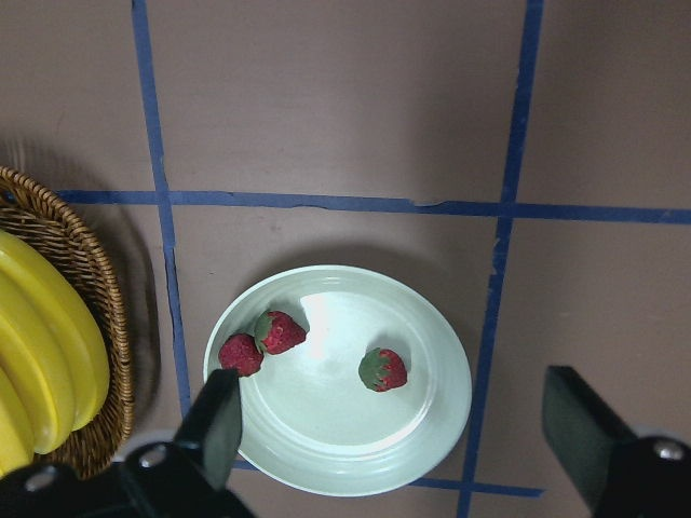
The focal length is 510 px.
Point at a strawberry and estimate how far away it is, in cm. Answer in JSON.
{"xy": [382, 371], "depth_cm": 35.0}
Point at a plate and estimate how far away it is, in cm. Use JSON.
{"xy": [322, 434], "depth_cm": 40.6}
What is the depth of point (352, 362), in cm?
38.2
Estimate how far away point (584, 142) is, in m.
0.313
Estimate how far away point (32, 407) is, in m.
0.331
